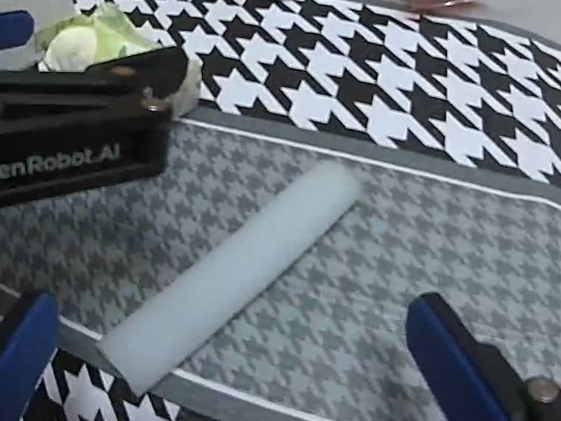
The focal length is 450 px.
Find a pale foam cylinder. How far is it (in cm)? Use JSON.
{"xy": [171, 327], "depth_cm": 13.5}
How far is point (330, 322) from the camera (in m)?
0.140
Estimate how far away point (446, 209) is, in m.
0.162
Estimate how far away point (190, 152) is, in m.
0.195
